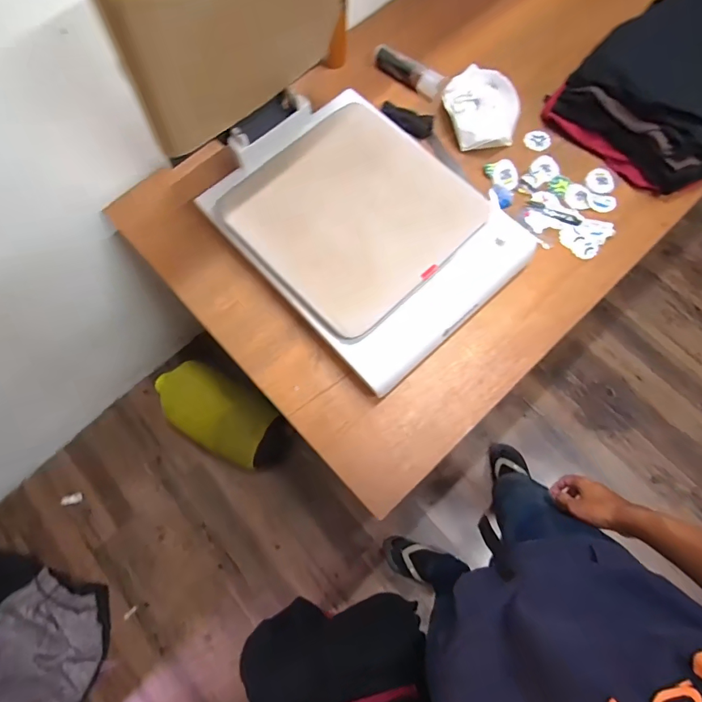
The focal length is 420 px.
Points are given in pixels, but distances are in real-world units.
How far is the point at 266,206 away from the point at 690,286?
5.698ft

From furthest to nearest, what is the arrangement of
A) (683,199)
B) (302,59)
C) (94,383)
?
(94,383) → (683,199) → (302,59)

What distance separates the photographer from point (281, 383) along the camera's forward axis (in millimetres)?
804

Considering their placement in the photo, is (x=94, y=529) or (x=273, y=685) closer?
(x=273, y=685)

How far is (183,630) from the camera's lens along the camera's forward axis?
1.383m

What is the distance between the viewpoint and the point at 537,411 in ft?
5.054

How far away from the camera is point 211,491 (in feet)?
4.932

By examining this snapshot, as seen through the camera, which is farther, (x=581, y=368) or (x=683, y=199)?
(x=581, y=368)

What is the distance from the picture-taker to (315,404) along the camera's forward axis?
801mm

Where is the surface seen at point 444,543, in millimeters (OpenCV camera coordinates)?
(321, 659, 1446)

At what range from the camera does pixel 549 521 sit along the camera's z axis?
0.673 meters

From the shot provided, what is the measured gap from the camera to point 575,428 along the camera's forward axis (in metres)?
1.516

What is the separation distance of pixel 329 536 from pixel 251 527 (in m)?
0.276

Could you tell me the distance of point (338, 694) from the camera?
2.995 ft

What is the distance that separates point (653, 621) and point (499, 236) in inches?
24.73

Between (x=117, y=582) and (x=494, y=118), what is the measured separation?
177.5 centimetres

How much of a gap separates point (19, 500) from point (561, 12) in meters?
2.407

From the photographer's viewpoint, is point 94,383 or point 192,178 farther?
point 94,383

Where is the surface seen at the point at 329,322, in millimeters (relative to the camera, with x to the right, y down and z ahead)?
(-37, -50, 744)

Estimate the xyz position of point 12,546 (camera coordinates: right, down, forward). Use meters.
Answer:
(-1.222, 0.707, 1.524)

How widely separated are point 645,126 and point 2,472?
7.065 feet

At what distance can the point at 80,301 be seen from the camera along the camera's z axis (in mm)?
1758

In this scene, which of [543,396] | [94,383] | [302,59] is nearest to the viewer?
[302,59]
